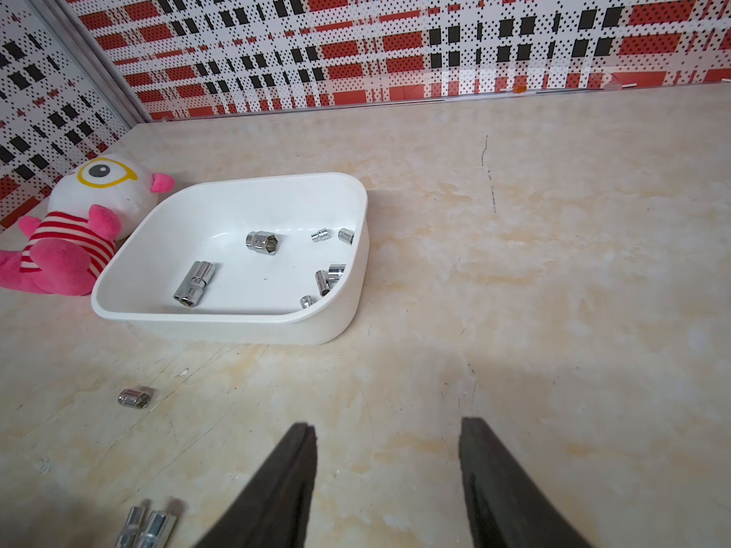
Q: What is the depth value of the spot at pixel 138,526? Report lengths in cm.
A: 22.5
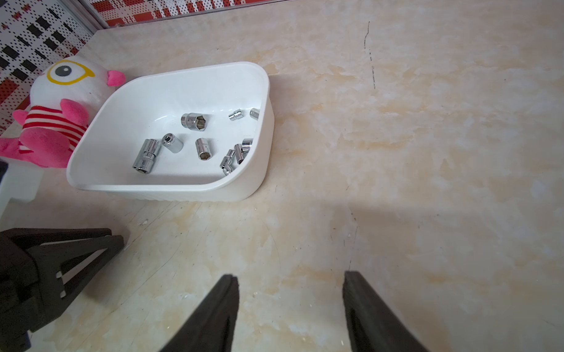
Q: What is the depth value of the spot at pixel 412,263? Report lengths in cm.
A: 18.6
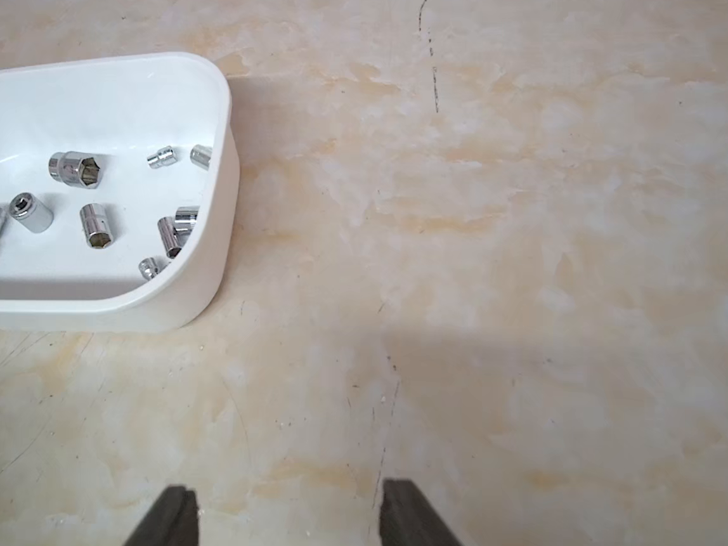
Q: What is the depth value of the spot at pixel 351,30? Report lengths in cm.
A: 35.8
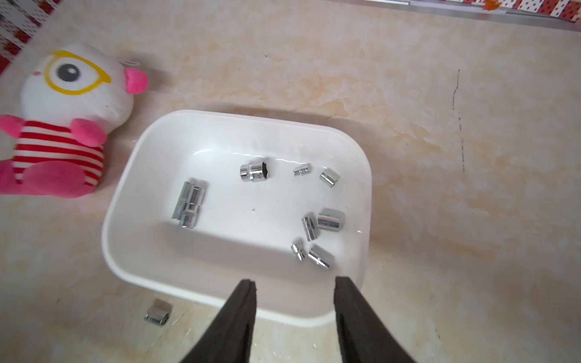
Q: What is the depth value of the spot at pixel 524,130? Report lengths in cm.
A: 25.9
